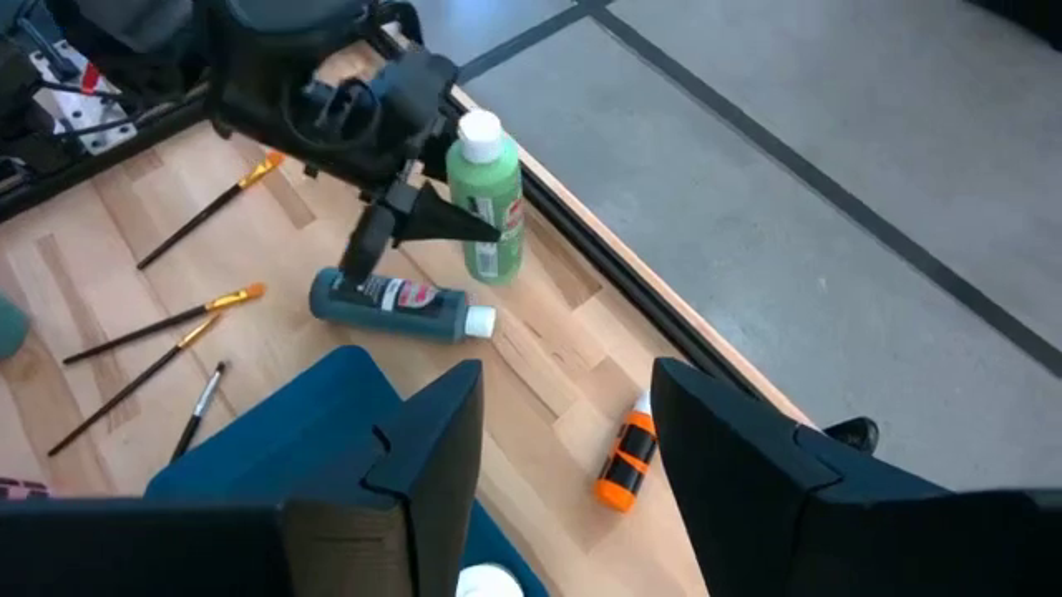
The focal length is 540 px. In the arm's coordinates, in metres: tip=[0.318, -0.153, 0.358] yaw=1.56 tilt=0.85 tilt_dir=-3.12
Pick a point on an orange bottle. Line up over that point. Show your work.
Orange bottle: at (626, 460)
Where the gripper would land: (555, 529)
Error right in the image ≈ 0.057 m
Error up in the image ≈ 0.049 m
Image right, in the arm's axes = (cos(yaw), sin(yaw)) = (cos(1.56), sin(1.56)) = (0.011, 1.000)
Image up, in the arm's axes = (-sin(yaw), cos(yaw)) = (-1.000, 0.011)
Move = error right × image right + error up × image up = 0.057 × (0.011, 1.000) + 0.049 × (-1.000, 0.011) = (-0.048, 0.058) m
Goal = tip + move = (0.318, -0.153) + (-0.048, 0.058) = (0.270, -0.095) m
Length of the move = √((-0.048)² + 0.058²) = 0.075 m
Already lined up (within 0.02 m)? 0.075 ≥ 0.02, so no
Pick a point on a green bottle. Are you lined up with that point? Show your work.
Green bottle: at (488, 199)
Where the gripper would land: (555, 529)
Error right in the image ≈ -0.046 m
Error up in the image ≈ 0.202 m
Image right, in the arm's axes = (cos(yaw), sin(yaw)) = (cos(1.56), sin(1.56)) = (0.011, 1.000)
Image up, in the arm's axes = (-sin(yaw), cos(yaw)) = (-1.000, 0.011)
Move = error right × image right + error up × image up = -0.046 × (0.011, 1.000) + 0.202 × (-1.000, 0.011) = (-0.203, -0.044) m
Goal = tip + move = (0.318, -0.153) + (-0.203, -0.044) = (0.115, -0.197) m
Length of the move = √((-0.203)² + (-0.044)²) = 0.208 m
Lined up (within 0.02 m)? 0.208 ≥ 0.02, so no
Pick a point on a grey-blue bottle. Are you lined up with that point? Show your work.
Grey-blue bottle: at (399, 305)
Where the gripper would land: (555, 529)
Error right in the image ≈ -0.136 m
Error up in the image ≈ 0.179 m
Image right, in the arm's axes = (cos(yaw), sin(yaw)) = (cos(1.56), sin(1.56)) = (0.011, 1.000)
Image up, in the arm's axes = (-sin(yaw), cos(yaw)) = (-1.000, 0.011)
Move = error right × image right + error up × image up = -0.136 × (0.011, 1.000) + 0.179 × (-1.000, 0.011) = (-0.180, -0.134) m
Goal = tip + move = (0.318, -0.153) + (-0.180, -0.134) = (0.138, -0.287) m
Length of the move = √((-0.180)² + (-0.134)²) = 0.224 m
Lined up (within 0.02 m)? 0.224 ≥ 0.02, so no
